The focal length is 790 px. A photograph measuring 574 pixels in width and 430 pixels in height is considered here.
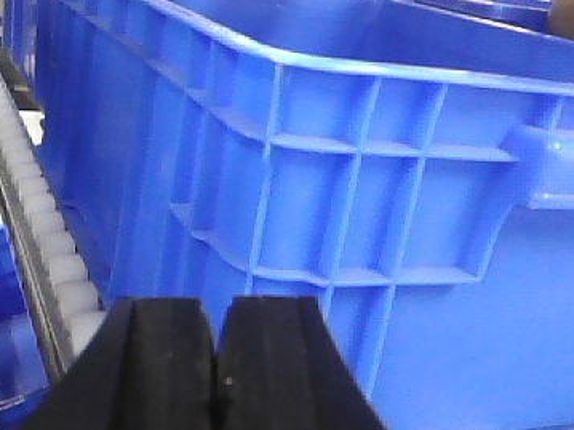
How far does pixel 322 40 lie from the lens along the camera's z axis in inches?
28.26

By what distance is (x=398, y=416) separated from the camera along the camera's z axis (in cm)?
33.9

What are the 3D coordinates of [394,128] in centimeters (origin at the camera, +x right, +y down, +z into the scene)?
(3.7, -3.0, 27.9)

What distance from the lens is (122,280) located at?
39.5cm

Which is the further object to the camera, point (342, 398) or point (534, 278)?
point (534, 278)

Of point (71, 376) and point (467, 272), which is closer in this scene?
point (71, 376)

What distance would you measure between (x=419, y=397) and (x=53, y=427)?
0.27 m

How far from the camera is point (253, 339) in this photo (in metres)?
0.10

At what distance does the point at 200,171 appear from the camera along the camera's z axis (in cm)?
30.4

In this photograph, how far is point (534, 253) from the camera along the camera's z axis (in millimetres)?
332

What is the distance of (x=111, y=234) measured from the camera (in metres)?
0.42

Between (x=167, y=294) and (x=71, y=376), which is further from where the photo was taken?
(x=167, y=294)

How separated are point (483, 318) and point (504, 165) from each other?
0.226ft

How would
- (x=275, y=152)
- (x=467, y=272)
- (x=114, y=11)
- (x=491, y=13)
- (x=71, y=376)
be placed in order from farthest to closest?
(x=491, y=13) → (x=114, y=11) → (x=467, y=272) → (x=275, y=152) → (x=71, y=376)

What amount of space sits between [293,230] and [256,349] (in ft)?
0.60

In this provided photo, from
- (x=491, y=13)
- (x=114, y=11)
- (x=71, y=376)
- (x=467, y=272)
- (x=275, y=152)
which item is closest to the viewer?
(x=71, y=376)

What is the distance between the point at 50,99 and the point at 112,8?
17.4cm

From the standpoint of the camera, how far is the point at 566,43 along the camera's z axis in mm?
559

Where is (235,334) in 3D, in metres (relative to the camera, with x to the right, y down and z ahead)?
(-0.006, 0.015, 0.101)

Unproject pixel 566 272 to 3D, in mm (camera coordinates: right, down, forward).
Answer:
(114, 22, 346)

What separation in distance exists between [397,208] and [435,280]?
36mm

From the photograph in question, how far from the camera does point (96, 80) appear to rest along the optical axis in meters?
0.45

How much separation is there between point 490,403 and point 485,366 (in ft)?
0.07
